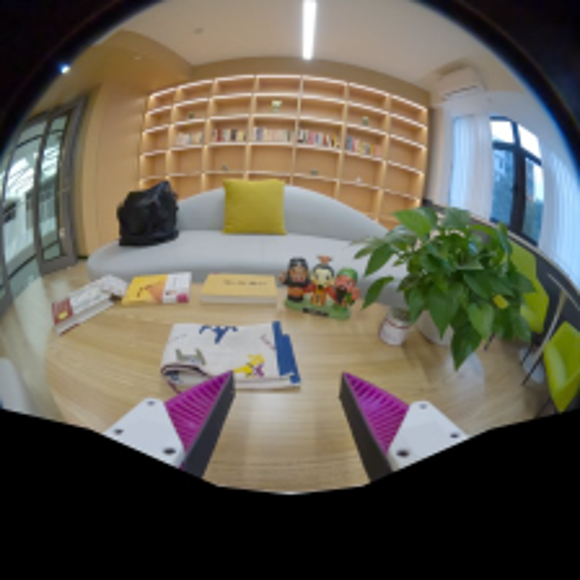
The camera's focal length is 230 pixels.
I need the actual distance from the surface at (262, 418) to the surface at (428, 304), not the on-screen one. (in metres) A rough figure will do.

0.35 m

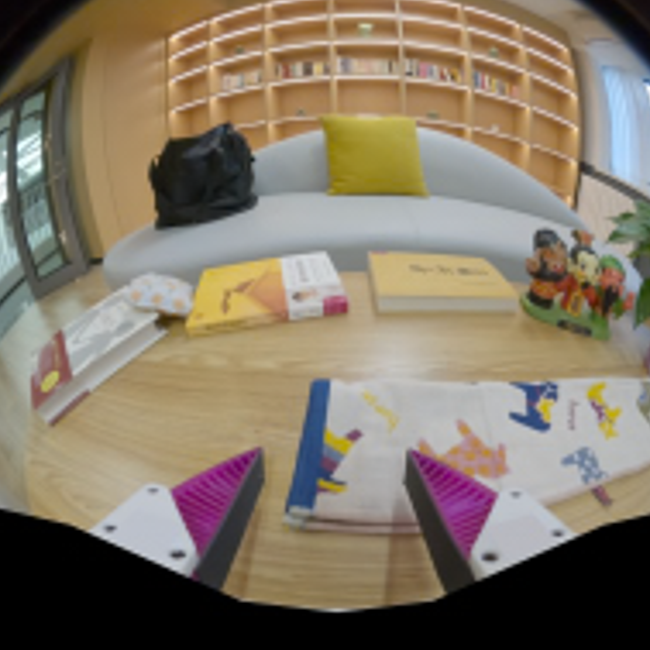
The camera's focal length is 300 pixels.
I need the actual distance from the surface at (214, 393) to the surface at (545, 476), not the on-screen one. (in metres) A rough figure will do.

0.31 m

